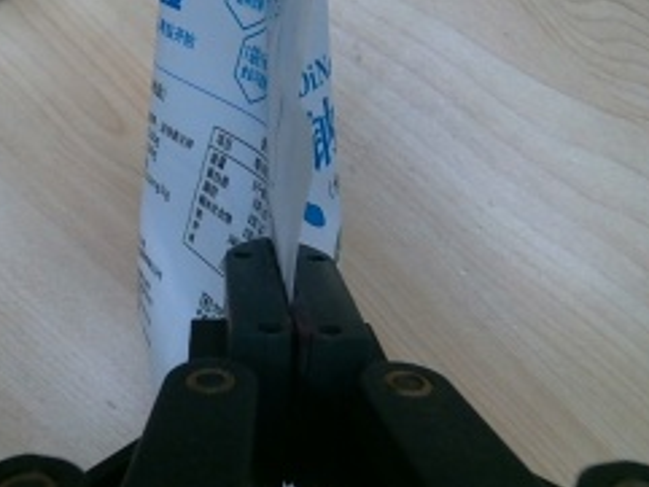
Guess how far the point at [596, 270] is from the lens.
Close to 24.4 centimetres.
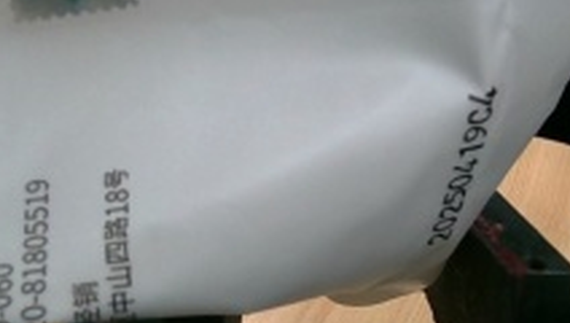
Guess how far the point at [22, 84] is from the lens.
Close to 6.8 centimetres.
